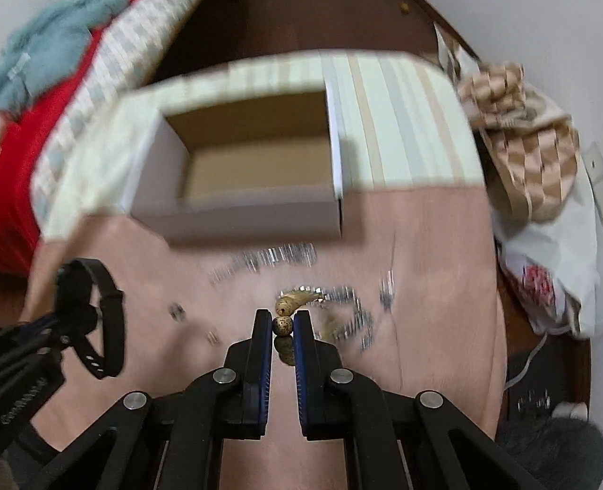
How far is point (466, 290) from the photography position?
223mm

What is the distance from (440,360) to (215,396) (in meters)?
0.20

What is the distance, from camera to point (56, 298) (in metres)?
0.13

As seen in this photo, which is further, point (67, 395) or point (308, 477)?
point (67, 395)

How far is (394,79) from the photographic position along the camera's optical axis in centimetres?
31.3

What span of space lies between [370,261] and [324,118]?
15.0 cm

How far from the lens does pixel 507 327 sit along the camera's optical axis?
56.9cm

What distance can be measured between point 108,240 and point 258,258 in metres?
0.19

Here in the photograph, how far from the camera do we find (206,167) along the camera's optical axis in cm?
30.6

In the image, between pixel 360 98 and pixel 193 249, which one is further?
pixel 360 98

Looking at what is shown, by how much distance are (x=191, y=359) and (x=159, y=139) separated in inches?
8.64

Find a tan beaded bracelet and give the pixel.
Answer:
(284,325)

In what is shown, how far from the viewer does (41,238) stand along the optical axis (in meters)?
0.31

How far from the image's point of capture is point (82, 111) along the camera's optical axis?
40.0 centimetres

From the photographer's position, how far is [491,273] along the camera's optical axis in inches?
8.83

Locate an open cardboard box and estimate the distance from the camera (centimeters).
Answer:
[237, 212], 22.7 centimeters

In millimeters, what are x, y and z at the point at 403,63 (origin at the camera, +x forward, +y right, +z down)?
(319, 141, -243)

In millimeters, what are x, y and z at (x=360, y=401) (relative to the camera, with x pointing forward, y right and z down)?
(64, 15, 39)
